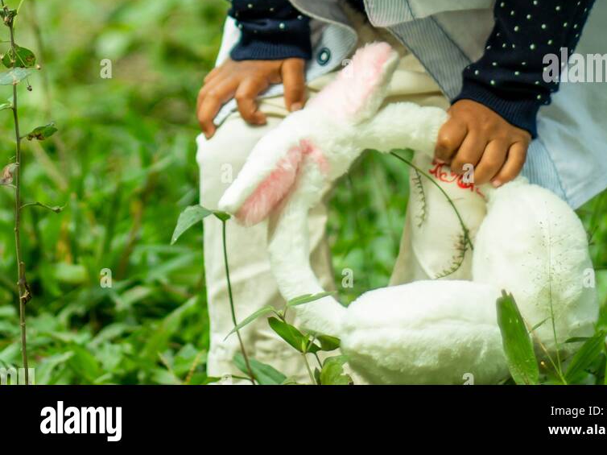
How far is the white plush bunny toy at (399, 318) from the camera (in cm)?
204.4
